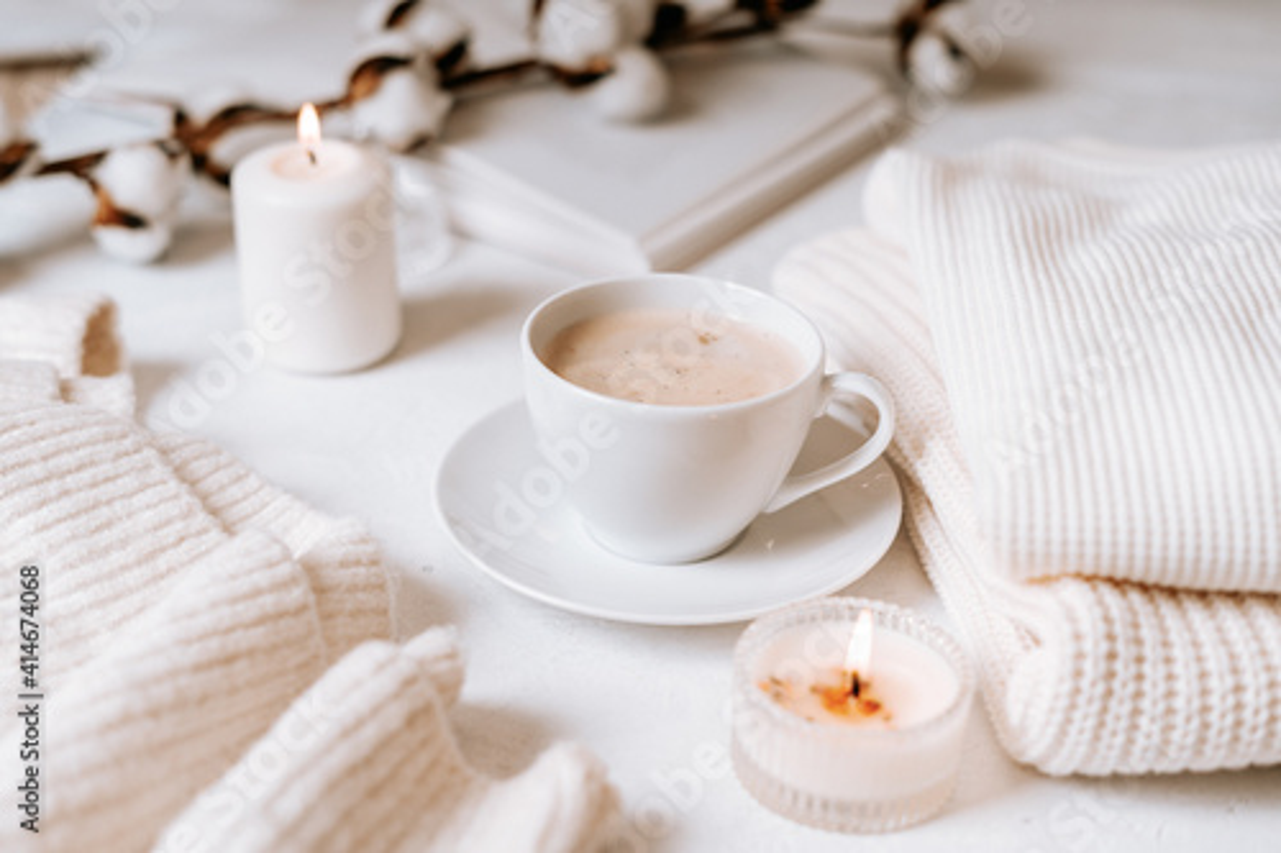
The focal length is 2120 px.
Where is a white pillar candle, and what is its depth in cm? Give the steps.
Pixel: (316, 252)
Endpoints: (303, 108), (334, 372)
Size in pixels = √((334 − 303)² + (372 − 108)²) = 266 px
Real size ≈ 9.8 cm
Distance from the camera = focal length × real size ÷ size in pixels = 2120 × 9.8 ÷ 266 = 78.1 cm
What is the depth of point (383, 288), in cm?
79.8
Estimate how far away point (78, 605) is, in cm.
61.8
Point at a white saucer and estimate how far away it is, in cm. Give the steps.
Pixel: (662, 590)
Endpoints: (441, 518), (882, 549)
Size in pixels = √((882 − 441)² + (549 − 518)²) = 442 px
Real size ≈ 14.2 cm
Distance from the camera = focal length × real size ÷ size in pixels = 2120 × 14.2 ÷ 442 = 68.1 cm
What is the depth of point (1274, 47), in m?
1.125
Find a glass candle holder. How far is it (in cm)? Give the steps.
Pixel: (849, 715)
Endpoints: (734, 680), (962, 749)
Size in pixels = √((962 − 734)² + (749 − 680)²) = 238 px
Real size ≈ 6.7 cm
Distance from the camera = focal length × real size ÷ size in pixels = 2120 × 6.7 ÷ 238 = 59.7 cm
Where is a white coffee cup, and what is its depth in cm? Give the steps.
Pixel: (687, 444)
Endpoints: (531, 416), (887, 441)
Size in pixels = √((887 − 531)² + (441 − 416)²) = 357 px
Real size ≈ 11.0 cm
Distance from the camera = focal length × real size ÷ size in pixels = 2120 × 11.0 ÷ 357 = 65.3 cm
